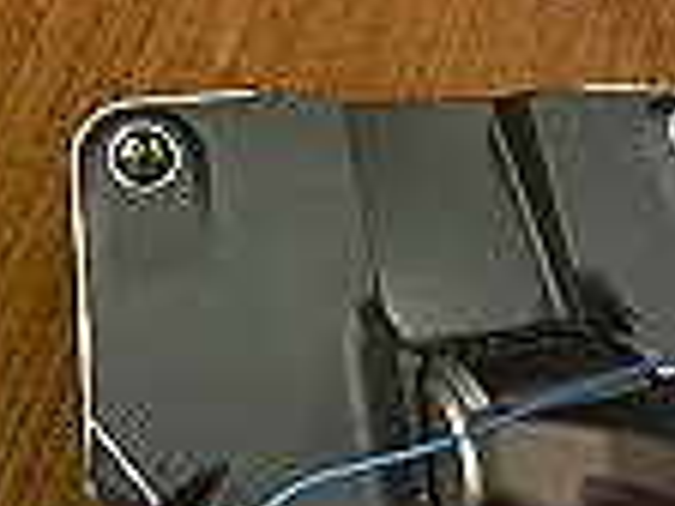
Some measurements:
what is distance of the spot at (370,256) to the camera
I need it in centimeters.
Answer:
The camera is 45.3cm from the spot at (370,256).
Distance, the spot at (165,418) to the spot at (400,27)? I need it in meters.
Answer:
0.679m or so.
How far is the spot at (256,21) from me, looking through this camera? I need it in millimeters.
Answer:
Looks like 771mm.
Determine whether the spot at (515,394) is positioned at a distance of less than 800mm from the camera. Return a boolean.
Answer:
True
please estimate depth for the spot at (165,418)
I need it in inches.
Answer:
Depth: 15.4in.
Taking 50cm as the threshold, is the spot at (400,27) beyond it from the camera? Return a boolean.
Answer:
True
